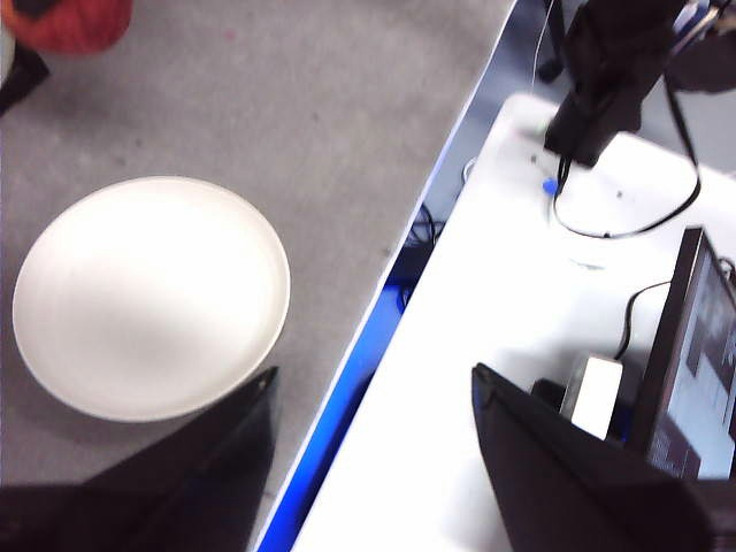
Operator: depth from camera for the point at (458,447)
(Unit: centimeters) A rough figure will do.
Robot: From the viewpoint of this photo, the point at (458,447) is 41 centimeters away.
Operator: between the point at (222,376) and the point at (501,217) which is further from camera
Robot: Looking at the point at (222,376) and the point at (501,217), the one further back is the point at (501,217).
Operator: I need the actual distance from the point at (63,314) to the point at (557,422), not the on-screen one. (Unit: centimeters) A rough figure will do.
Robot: The point at (63,314) and the point at (557,422) sit about 40 centimeters from each other.
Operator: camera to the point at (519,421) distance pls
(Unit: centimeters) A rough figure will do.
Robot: The camera sees the point at (519,421) at a depth of 10 centimeters.
